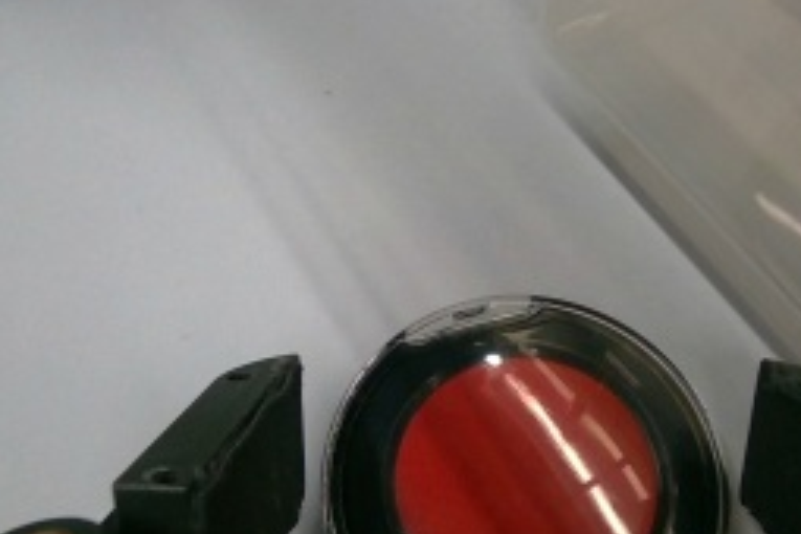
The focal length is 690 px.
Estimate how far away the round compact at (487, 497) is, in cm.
10.5
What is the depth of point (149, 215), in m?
0.14
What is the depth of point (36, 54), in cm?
15.3
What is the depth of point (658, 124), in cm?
14.7
